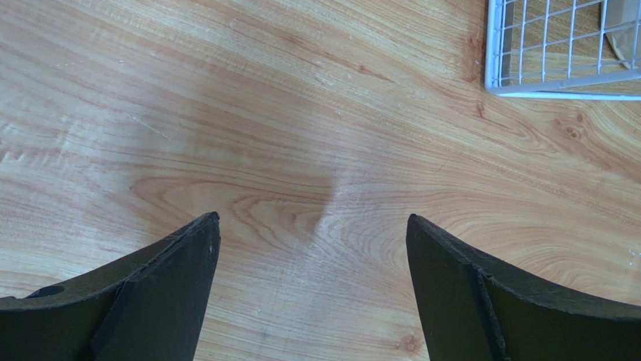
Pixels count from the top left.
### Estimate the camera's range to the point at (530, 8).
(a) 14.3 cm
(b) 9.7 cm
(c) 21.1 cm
(c) 21.1 cm

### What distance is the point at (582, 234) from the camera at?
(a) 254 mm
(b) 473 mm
(a) 254 mm

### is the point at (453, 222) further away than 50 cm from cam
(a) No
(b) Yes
(a) No

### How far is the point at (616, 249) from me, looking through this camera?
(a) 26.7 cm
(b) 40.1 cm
(a) 26.7 cm

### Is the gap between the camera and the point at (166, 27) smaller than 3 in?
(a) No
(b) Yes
(a) No

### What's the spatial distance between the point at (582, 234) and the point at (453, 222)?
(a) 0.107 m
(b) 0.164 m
(a) 0.107 m

